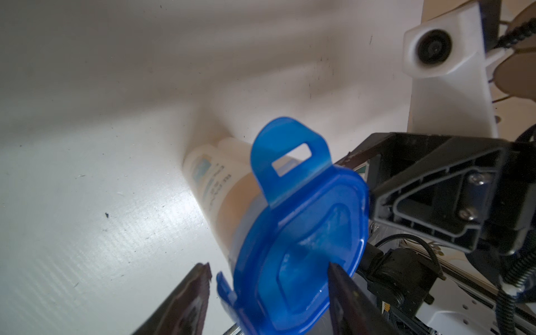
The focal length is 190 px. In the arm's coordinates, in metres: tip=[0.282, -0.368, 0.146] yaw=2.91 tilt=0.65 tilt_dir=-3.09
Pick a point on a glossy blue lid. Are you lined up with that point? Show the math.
Glossy blue lid: pixel (310, 231)
Spot straight below the gripper: (267, 272)
Offset right in the picture ≈ 0.016 m
Offset up in the picture ≈ 0.023 m
Picture right, in the arm's axes = (cos(yaw), sin(yaw)) = (cos(2.91), sin(2.91)) = (-0.973, 0.230)
Picture up, in the arm's axes = (-sin(yaw), cos(yaw)) = (-0.230, -0.973)
Move = offset right × picture right + offset up × picture up = 0.016 × (-0.973, 0.230) + 0.023 × (-0.230, -0.973) = (-0.021, -0.019) m
New position = tip + move = (0.282, -0.368) + (-0.021, -0.019) = (0.261, -0.387) m
Length of the move = √((-0.021)² + (-0.019)²) = 0.028 m
Lined up (within 0.02 m)? 0.028 ≥ 0.02, so no
